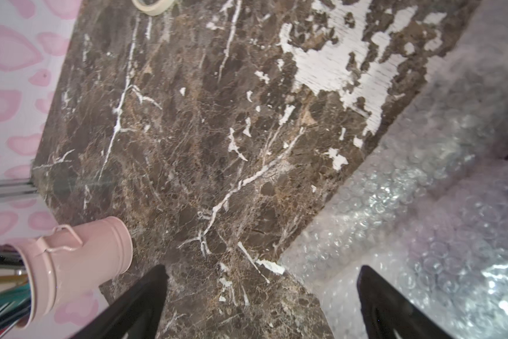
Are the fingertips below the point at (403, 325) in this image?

no

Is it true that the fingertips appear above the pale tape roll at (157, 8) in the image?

no

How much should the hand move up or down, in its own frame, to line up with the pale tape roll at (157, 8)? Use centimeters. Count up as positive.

14.3

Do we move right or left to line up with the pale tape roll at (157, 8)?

left

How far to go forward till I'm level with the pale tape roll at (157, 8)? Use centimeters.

26.9

